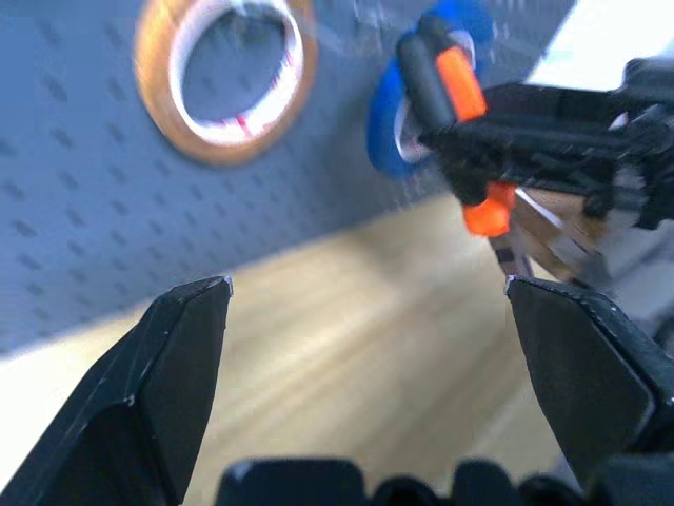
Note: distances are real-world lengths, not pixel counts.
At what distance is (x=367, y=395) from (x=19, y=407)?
0.232 m

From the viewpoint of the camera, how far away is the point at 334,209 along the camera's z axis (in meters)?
0.419

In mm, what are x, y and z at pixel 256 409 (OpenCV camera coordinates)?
(-58, 110, 294)

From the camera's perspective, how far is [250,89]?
0.244 m

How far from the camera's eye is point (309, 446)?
0.289 m

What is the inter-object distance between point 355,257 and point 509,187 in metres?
0.254

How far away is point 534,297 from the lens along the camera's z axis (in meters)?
0.097

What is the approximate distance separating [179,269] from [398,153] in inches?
7.34

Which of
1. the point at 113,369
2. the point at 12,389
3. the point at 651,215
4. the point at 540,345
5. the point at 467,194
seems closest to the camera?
the point at 113,369

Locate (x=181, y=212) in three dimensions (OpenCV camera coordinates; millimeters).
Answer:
(-105, -29, 279)

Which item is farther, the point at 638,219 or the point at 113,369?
the point at 638,219

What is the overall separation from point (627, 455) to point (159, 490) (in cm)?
7.5

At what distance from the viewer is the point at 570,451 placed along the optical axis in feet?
0.258

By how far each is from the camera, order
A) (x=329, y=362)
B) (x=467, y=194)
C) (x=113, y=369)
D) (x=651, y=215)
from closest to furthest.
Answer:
(x=113, y=369)
(x=651, y=215)
(x=467, y=194)
(x=329, y=362)

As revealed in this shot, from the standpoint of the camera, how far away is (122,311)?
11.99 inches

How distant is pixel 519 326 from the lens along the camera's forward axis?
0.104m

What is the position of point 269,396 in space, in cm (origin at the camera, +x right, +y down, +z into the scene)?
(-5.0, 10.4, 30.3)

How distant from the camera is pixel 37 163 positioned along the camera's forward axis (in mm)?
196

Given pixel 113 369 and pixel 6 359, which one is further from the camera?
pixel 6 359

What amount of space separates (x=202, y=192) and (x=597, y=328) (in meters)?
0.254

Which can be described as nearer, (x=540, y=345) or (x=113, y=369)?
(x=113, y=369)

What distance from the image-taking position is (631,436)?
2.51 inches
